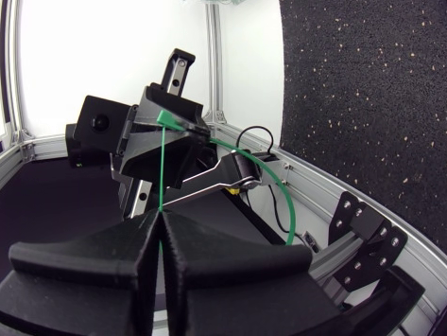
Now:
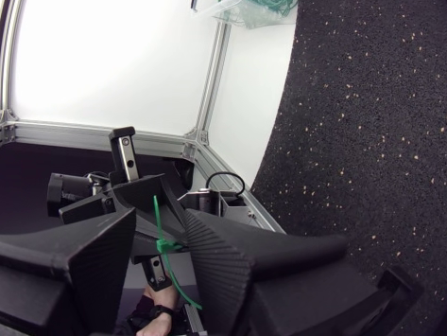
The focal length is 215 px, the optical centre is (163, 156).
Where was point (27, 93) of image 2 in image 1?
[39, 109]
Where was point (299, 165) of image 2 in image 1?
[318, 103]
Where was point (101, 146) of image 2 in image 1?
hidden
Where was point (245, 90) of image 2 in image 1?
[248, 59]
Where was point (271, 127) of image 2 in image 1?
[282, 80]
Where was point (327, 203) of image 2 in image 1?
[354, 127]
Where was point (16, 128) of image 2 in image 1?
[34, 146]
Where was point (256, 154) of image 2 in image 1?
[275, 112]
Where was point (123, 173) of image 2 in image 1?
moved
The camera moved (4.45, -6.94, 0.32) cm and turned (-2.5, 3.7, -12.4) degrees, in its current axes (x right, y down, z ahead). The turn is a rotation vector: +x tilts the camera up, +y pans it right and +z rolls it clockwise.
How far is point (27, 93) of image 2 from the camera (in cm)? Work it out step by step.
Match in image 1: (39, 109)
Lens distortion: too large to triangulate
Estimated depth: about 64.2 cm
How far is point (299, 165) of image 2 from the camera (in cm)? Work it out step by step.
Match in image 1: (318, 103)
Lens distortion: too large to triangulate
Estimated depth: about 34.4 cm
